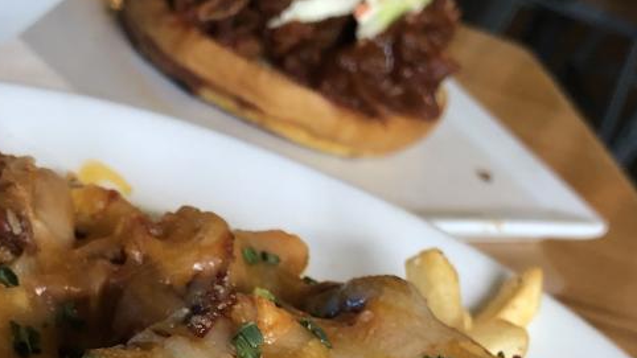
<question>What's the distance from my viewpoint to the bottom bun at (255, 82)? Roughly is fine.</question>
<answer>It's 21 inches away.</answer>
